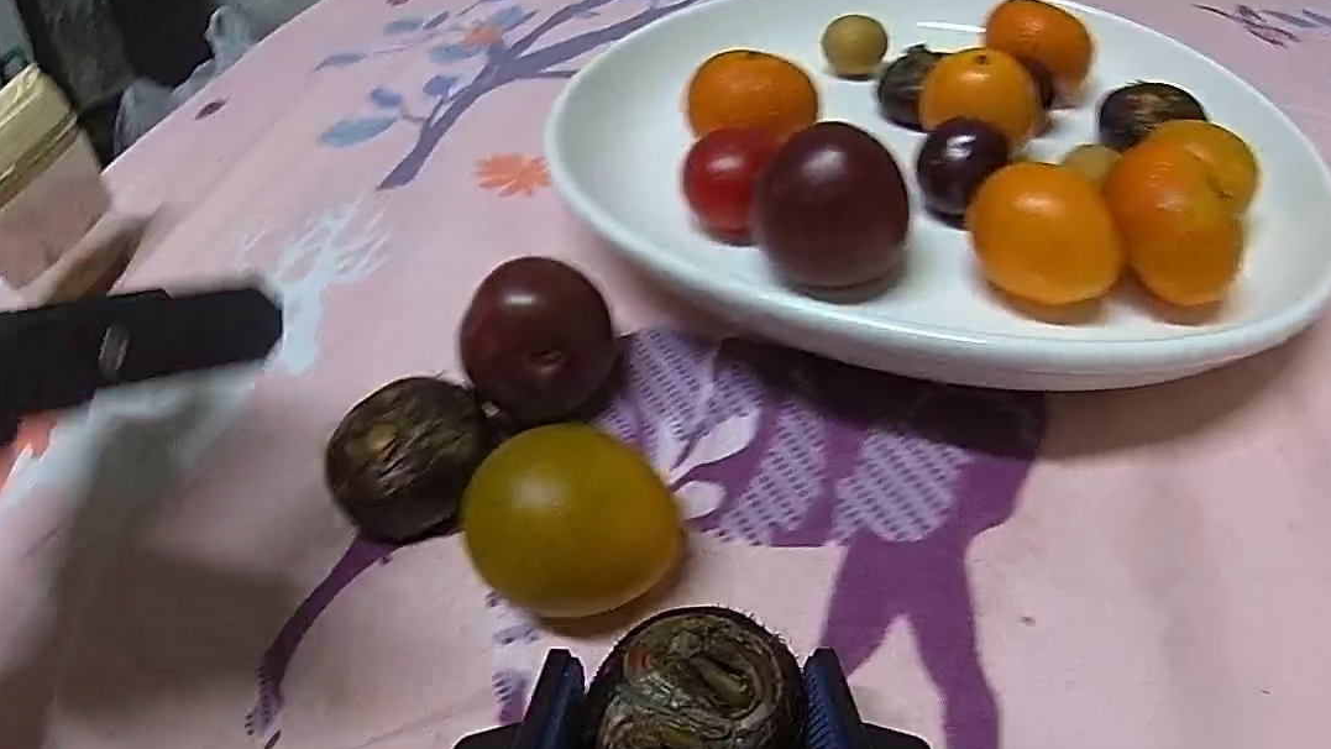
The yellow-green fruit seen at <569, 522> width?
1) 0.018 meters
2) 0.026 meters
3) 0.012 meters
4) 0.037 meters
4) 0.037 meters
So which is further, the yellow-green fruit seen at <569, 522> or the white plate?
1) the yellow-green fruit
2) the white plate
2) the white plate
